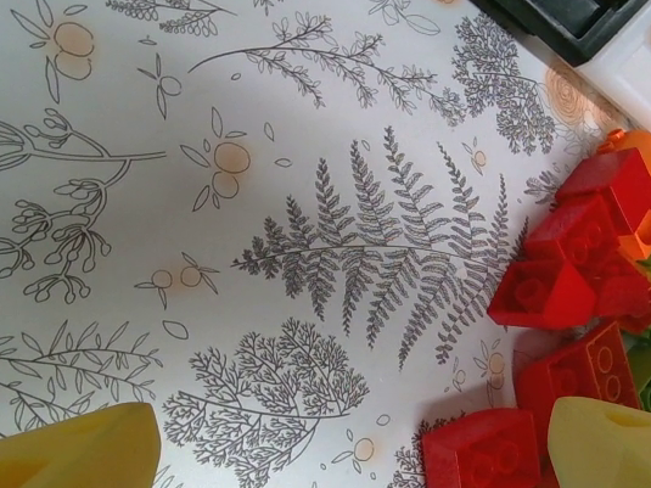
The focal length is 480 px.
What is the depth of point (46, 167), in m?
0.14
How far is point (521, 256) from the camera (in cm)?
24.3
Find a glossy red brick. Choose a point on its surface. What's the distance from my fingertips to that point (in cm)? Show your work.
Where the fingertips would meet: pixel (354, 421), depth ≈ 9.4 cm
Glossy red brick: pixel (615, 174), depth ≈ 24.1 cm
Ahead = object depth - fingertip depth = 24.1 - 9.4 = 14.7 cm
Right of the fingertips ≈ 13.7 cm
Down from the fingertips ≈ -7.2 cm
Total distance = √(ahead² + right² + down²) = √(14.7² + 13.7² + (-7.2)²) = 21.3 cm
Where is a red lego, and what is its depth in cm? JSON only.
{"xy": [482, 463], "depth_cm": 18.9}
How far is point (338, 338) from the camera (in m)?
0.18
